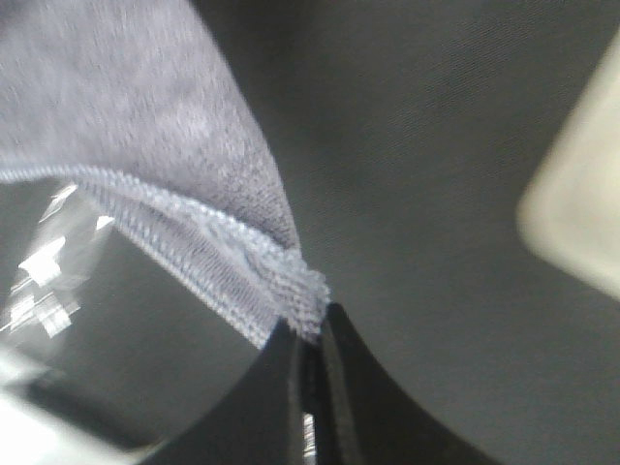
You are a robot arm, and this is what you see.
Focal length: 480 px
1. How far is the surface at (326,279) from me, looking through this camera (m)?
0.344 metres.
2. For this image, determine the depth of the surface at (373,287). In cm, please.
34.2 centimetres.
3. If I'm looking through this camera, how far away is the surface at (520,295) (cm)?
33.5 centimetres.
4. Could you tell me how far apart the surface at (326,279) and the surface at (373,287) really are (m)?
0.033 metres.
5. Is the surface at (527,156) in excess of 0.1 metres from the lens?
Yes.
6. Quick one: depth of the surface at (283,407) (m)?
0.075 metres.
